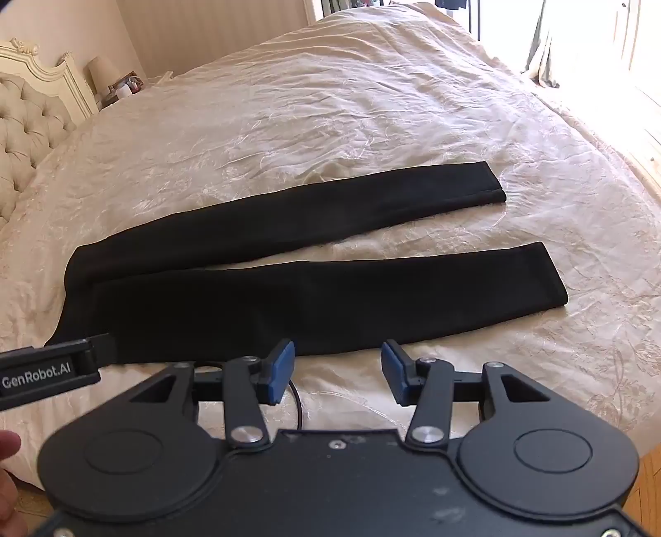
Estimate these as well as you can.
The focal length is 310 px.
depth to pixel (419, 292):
32.8 centimeters
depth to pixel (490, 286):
32.0 centimeters
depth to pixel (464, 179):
42.4 centimeters
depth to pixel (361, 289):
33.8 centimeters
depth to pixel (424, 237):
38.1 centimeters
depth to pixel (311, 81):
71.1 centimeters
